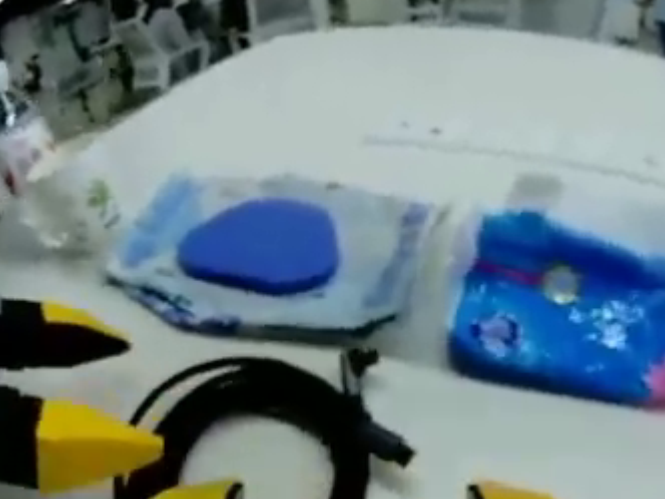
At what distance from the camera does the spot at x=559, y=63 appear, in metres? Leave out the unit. 0.534
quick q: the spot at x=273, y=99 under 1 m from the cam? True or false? true
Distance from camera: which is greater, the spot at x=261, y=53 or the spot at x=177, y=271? spot at x=261, y=53
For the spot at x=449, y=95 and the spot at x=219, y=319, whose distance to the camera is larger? spot at x=449, y=95
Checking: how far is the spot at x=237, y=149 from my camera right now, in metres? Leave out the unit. 0.407
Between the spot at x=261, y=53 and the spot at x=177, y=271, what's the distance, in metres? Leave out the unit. 0.687
